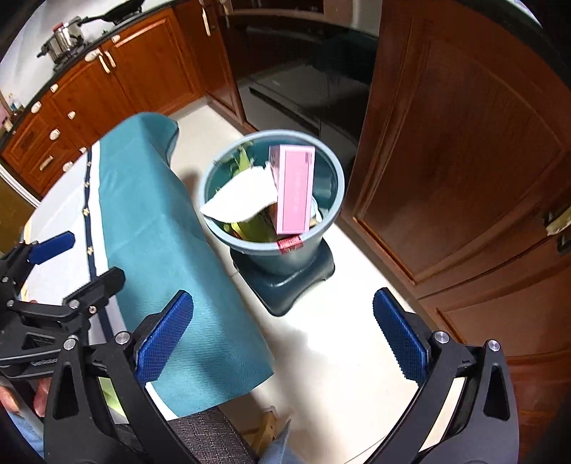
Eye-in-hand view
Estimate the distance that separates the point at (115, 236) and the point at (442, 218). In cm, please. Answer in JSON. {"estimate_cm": 56.2}
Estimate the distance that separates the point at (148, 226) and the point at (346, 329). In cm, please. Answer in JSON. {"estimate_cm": 62.1}
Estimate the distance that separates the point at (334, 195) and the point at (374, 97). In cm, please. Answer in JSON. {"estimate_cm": 19.4}
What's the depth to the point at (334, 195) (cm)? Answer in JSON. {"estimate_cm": 34.3}
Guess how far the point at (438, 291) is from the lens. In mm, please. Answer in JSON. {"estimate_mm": 456}
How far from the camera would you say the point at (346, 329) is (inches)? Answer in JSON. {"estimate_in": 24.7}
